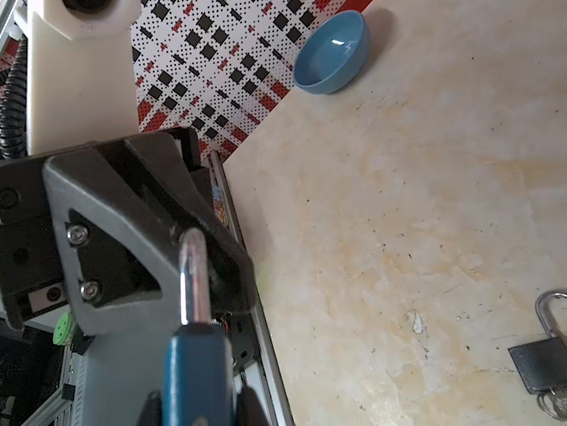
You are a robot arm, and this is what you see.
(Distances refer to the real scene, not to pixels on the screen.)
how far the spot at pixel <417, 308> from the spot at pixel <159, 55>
Around 51.3 cm, point to point.
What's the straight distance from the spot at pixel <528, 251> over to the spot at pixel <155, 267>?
Estimated: 33.3 cm.
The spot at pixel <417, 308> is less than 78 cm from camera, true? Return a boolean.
true
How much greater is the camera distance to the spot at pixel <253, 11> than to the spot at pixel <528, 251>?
Just about 26.9 cm.
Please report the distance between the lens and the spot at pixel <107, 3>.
Roughly 12.1 cm.
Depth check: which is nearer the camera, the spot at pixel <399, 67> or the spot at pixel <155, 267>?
Looks like the spot at pixel <155, 267>.
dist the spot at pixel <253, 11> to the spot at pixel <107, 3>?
I get 55.7 cm.
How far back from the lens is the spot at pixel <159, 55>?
The spot at pixel <159, 55> sits about 61.2 cm away.
